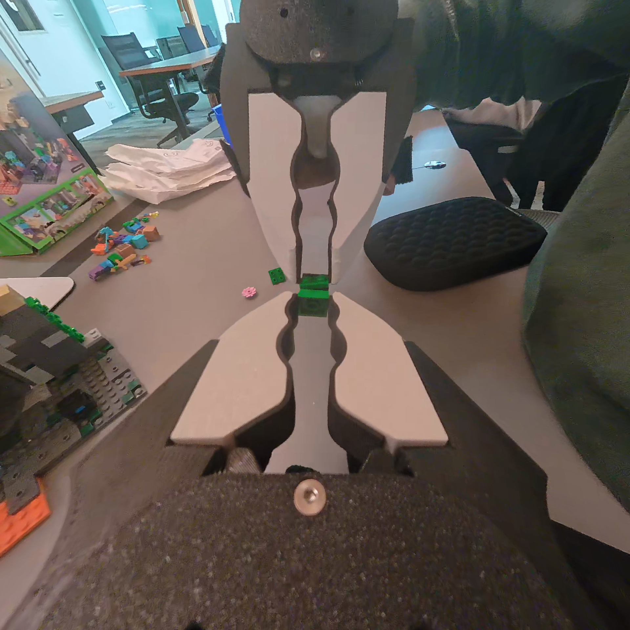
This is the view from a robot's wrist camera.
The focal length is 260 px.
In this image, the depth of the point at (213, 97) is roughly 3704 mm.
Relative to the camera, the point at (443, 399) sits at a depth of 73 mm.
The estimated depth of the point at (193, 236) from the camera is 391 mm.
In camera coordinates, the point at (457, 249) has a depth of 270 mm.
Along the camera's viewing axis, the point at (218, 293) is 300 mm out.
